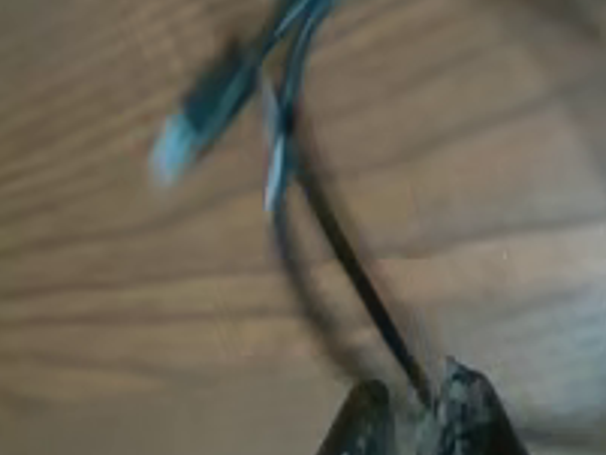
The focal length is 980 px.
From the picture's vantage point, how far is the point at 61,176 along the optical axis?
34.1cm

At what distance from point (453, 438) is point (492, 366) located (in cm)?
18.4

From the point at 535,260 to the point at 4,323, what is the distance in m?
0.230

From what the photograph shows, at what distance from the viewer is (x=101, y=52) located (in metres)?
0.307

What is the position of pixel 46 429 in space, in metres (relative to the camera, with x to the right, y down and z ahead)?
(-0.099, 0.078, 0.405)

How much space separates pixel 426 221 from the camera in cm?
25.8

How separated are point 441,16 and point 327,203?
68 mm

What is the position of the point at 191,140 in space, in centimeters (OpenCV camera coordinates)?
(-3.3, -2.7, 29.8)

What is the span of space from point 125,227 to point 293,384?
0.250 feet

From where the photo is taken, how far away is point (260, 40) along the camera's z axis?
26.8 centimetres

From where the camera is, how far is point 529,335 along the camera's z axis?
0.254 metres

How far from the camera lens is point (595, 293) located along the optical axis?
0.237m

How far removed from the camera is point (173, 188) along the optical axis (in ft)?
1.020

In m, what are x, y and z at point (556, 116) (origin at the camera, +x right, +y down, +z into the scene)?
(0.060, -0.026, 0.225)

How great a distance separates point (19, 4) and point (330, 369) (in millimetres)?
154

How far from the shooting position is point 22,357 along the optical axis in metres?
0.396

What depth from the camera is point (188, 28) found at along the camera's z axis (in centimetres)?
28.2
